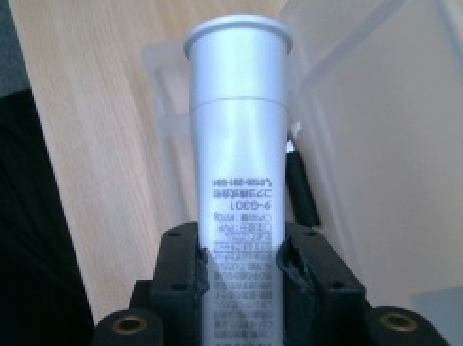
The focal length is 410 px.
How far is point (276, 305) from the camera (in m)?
0.09
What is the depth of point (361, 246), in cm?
19.9
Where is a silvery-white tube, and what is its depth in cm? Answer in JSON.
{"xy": [239, 44], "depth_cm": 8.9}
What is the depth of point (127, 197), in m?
0.21
